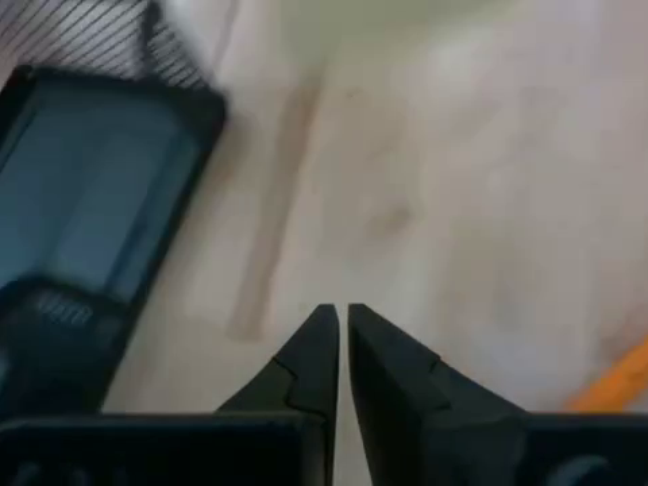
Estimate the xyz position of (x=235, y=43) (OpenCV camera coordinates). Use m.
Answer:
(-0.035, -0.077, 0.168)

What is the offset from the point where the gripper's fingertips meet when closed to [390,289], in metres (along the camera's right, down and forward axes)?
(0.015, -0.006, 0.018)

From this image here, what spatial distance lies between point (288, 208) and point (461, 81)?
2.78 inches

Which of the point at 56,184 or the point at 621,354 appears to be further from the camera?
the point at 56,184

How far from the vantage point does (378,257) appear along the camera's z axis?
13.1 centimetres

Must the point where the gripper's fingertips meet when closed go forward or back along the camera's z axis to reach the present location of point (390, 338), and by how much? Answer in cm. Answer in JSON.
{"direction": "back", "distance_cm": 2.5}

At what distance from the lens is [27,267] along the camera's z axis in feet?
0.482

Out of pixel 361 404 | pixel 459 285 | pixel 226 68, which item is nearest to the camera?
pixel 361 404

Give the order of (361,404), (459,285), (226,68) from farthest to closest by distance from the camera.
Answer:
(226,68) → (459,285) → (361,404)

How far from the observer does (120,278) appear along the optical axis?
0.459 ft

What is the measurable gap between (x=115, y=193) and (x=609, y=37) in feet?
0.564

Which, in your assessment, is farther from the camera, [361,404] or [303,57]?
[303,57]

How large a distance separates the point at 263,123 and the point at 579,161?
0.329 feet

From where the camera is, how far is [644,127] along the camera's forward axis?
5.14 inches

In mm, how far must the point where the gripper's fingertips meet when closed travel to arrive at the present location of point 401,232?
37

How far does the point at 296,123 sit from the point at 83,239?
0.084 metres

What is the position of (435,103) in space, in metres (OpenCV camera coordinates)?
(0.036, -0.046, 0.145)

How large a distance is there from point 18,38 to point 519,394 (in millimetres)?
240

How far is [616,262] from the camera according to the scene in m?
0.119

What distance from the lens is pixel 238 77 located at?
16.2 cm

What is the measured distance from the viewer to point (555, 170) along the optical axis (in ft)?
0.429

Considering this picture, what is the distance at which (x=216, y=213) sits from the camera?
0.145 metres

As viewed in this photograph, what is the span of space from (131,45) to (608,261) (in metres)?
0.187

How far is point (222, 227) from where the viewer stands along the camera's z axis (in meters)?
0.143

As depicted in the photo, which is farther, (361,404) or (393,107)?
(393,107)

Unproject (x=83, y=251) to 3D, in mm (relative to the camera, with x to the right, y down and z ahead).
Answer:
(-83, 3, 146)

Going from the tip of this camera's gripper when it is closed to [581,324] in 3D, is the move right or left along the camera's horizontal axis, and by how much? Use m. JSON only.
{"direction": "right", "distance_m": 0.062}
